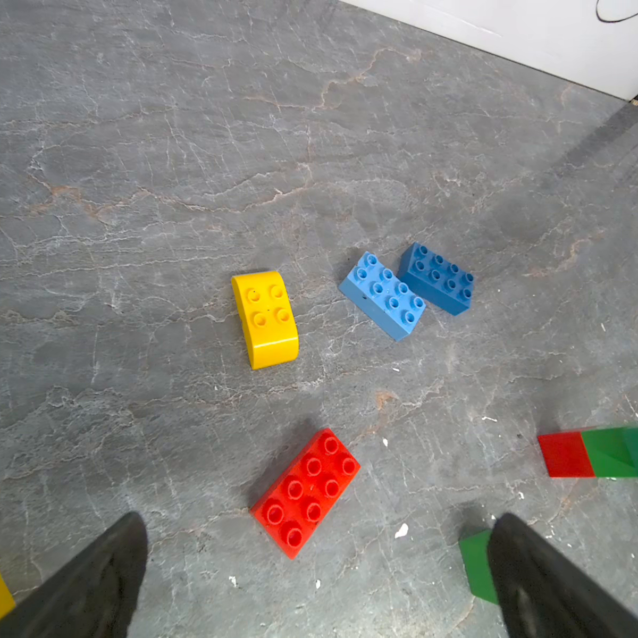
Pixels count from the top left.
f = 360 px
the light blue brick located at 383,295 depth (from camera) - 275 mm
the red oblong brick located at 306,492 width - 34 mm
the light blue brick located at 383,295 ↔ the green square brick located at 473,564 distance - 183 mm
